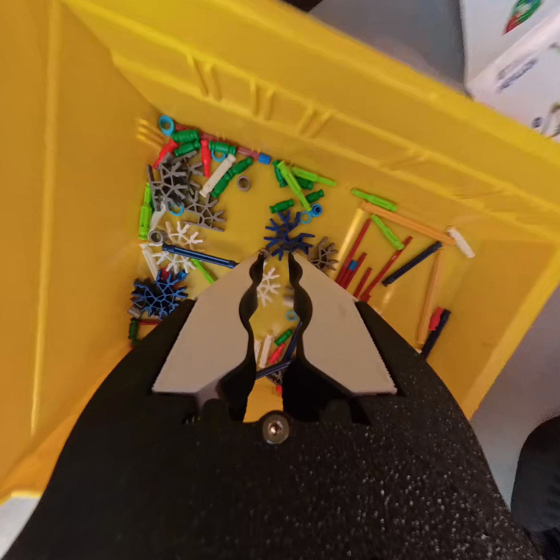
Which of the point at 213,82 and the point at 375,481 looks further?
the point at 213,82

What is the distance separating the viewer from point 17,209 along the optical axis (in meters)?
0.082

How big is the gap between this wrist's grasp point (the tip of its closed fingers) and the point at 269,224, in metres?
0.035

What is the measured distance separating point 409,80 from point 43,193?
5.20 inches

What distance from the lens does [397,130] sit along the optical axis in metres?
0.092

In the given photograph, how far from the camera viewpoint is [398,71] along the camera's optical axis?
0.225 ft

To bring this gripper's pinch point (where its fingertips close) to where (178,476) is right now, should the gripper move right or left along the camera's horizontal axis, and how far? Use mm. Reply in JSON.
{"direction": "left", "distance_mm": 19}

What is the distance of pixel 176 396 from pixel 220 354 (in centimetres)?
1.6

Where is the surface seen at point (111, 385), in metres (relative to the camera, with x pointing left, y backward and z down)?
(0.046, -0.064, 0.029)

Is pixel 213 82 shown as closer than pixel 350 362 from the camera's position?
No

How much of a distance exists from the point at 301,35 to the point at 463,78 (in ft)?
0.560

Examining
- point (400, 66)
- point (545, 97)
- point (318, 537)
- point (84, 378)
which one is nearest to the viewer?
point (318, 537)

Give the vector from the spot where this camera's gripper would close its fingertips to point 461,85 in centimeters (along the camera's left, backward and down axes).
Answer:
(-12.6, -1.0, -12.0)

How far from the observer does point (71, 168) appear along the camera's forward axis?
9.7 centimetres

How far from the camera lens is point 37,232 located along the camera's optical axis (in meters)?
0.091

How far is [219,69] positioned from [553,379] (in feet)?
1.326

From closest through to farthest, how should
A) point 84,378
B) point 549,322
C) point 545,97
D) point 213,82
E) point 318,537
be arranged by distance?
point 318,537 → point 213,82 → point 84,378 → point 545,97 → point 549,322

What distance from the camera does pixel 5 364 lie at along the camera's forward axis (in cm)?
9.4

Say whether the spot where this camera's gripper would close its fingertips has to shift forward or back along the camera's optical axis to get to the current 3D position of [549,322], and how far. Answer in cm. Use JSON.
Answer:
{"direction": "forward", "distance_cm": 7.9}

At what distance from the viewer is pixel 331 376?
0.067 m

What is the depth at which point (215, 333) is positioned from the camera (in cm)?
8.1

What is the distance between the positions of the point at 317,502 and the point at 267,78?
4.72 inches

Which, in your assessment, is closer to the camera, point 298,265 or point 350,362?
point 350,362

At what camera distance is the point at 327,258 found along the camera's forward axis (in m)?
0.181

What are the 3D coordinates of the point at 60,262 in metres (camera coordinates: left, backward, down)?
(0.098, -0.105, -0.008)

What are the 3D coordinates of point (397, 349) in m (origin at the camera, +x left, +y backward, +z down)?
(-0.038, -0.076, 0.022)

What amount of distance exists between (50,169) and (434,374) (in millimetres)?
150
